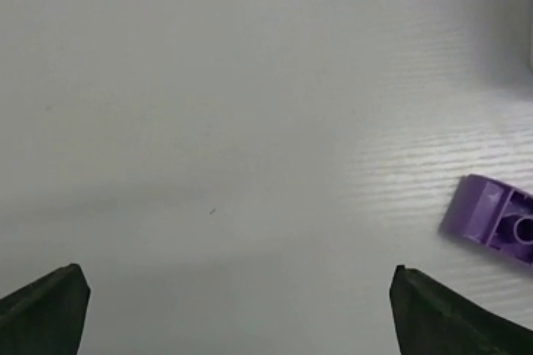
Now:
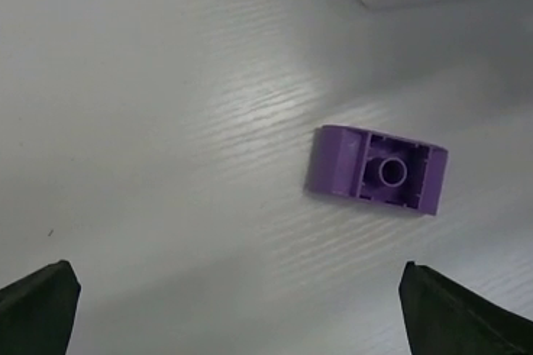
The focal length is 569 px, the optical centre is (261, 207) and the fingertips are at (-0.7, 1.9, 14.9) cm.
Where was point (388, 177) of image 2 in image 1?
[522, 234]
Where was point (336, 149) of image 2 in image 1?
[477, 198]
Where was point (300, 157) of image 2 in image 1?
[442, 198]
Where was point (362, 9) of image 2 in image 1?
[532, 77]
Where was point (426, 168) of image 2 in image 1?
out of view
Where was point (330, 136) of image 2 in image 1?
[474, 185]
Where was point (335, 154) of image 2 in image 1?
[474, 201]
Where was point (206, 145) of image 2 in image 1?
[359, 169]
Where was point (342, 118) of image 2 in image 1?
[490, 171]
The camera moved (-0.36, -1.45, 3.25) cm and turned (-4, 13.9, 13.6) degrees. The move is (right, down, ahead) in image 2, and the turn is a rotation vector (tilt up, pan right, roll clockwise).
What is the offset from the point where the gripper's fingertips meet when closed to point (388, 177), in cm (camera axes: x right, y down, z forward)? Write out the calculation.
Same point in image 1: (522, 234)
Lens distortion: small, but the parallax is too slight for a reliable depth
Depth ≈ 26.4 cm
Right of the camera = (x - centre x) * depth / focal length = (388 - 261) * 26.4 / 569 = 5.9 cm
Down from the camera = (y - centre y) * depth / focal length = (177 - 207) * 26.4 / 569 = -1.4 cm
From the fingertips = (right, down, depth) - fingertips = (5.9, -1.4, 26.4) - (-0.7, 1.9, 14.9) = (6.6, -3.3, 11.5) cm
Between the fingers? no
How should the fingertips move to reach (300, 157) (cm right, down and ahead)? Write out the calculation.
Same point in image 1: (442, 198)
Lens distortion: small
With the camera's turn undone = (442, 198) rotated by (4, -13.9, -13.6) degrees = (289, 135)
Shift in y = 135 - 157 = -22 px
Pixels from centre = 135 - 207 = -72 px
Depth = (focal length * move down - pixels from centre * move ahead) / shift = (569 * (-1.45) - (-72) * 3.25) / (-22) = (-825.05 - (-234)) / (-22) = -591.05 / (-22) = 26.9 cm
Right of the camera = (x - centre x) * depth / focal length = (300 - 261) * 26.9 / 569 = 1.8 cm
Down from the camera = (y - centre y) * depth / focal length = (157 - 207) * 26.9 / 569 = -2.4 cm
From the fingertips = (right, down, depth) - fingertips = (1.8, -2.4, 26.9) - (-0.7, 1.9, 14.9) = (2.5, -4.3, 12.0) cm
Between the fingers? no
